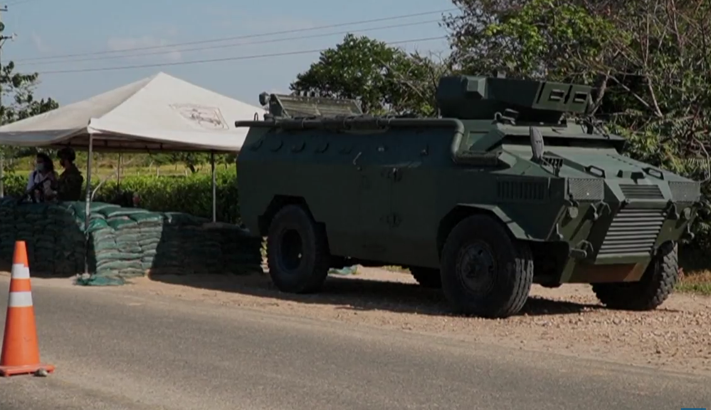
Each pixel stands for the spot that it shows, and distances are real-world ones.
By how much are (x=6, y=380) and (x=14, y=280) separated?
0.78 m

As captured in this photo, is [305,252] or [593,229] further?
[305,252]

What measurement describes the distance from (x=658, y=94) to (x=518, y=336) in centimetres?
936

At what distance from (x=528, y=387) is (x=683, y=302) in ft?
22.3

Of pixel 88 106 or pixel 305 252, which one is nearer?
pixel 305 252

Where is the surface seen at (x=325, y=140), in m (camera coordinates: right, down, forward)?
(-0.38, -0.80, 14.79)

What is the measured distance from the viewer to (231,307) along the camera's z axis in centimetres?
1334

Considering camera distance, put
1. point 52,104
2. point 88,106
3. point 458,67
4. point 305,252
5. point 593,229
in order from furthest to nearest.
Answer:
1. point 52,104
2. point 458,67
3. point 88,106
4. point 305,252
5. point 593,229

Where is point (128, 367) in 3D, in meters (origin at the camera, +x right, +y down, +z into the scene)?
(-1.75, 1.25, 9.16)

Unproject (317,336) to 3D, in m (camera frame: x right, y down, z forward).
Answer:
(-0.35, 1.20, 10.86)

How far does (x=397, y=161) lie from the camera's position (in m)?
13.6

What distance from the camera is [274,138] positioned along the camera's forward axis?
15656 mm

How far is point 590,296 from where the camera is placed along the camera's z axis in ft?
50.3

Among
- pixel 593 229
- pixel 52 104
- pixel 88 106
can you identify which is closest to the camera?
pixel 593 229

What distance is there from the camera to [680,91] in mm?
18469

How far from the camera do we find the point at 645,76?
19000mm

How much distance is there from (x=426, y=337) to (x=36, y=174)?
31.9 ft

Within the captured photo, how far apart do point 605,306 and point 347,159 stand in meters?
3.52

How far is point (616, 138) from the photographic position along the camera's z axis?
13609mm

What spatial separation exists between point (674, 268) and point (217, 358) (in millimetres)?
5961

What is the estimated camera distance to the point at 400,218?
13531 millimetres

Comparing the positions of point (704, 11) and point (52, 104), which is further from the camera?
point (52, 104)

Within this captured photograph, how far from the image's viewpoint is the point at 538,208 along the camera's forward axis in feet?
39.1
